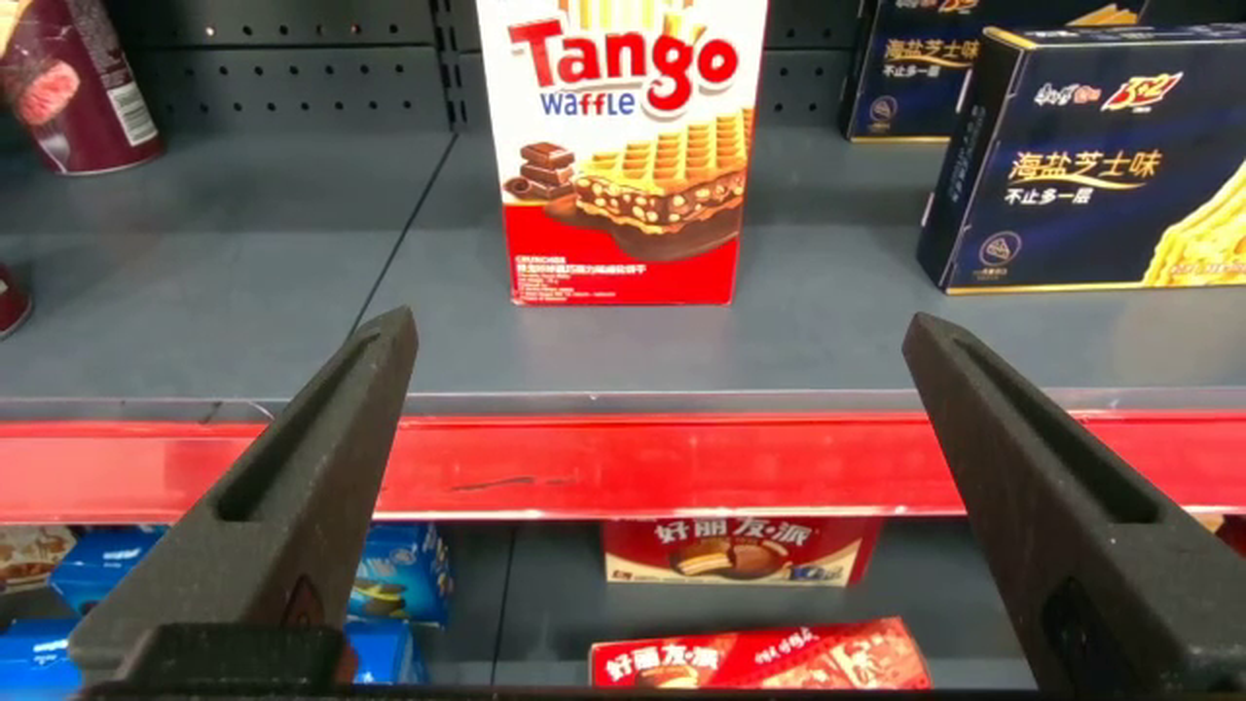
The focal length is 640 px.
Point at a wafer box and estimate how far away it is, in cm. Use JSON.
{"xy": [620, 74], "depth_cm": 22.0}
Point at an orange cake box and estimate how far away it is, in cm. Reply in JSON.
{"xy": [853, 655], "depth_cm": 44.8}
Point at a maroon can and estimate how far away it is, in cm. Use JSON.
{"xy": [67, 78], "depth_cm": 37.5}
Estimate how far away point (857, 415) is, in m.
0.228
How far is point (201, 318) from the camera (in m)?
0.277
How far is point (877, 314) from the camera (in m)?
0.271
